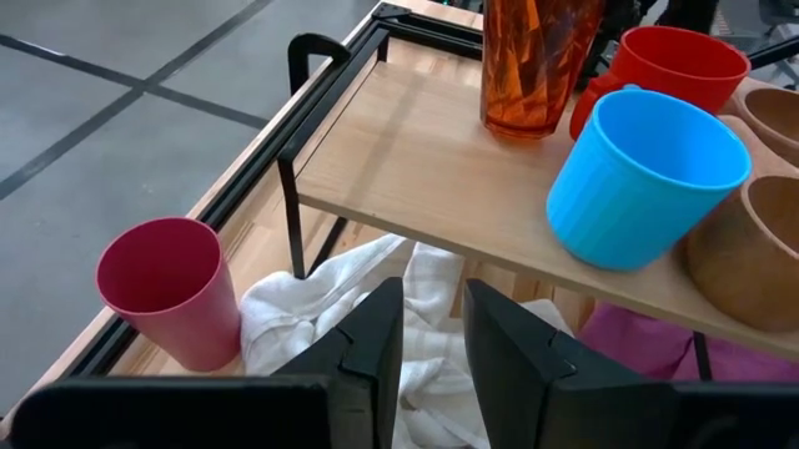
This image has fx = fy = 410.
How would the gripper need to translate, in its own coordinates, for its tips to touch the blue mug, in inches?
4.5 in to the right / 0.4 in up / 4.2 in forward
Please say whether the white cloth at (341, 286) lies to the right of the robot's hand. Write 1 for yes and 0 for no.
0
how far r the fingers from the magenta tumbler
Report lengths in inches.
11.2 in
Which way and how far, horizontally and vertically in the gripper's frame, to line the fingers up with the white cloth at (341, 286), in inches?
2.7 in to the left / 5.0 in down
